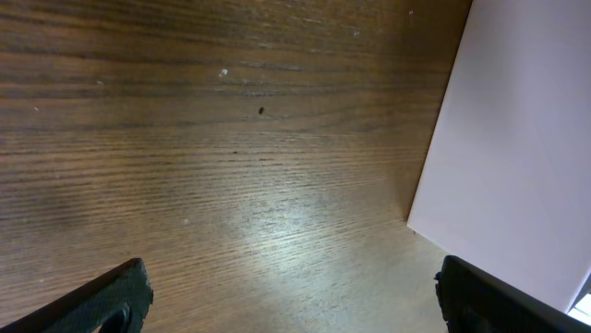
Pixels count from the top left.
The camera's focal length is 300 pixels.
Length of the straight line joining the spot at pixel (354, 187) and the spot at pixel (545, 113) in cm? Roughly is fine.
10cm
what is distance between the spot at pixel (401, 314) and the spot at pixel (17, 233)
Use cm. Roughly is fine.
28cm
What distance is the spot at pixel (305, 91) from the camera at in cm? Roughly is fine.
13cm
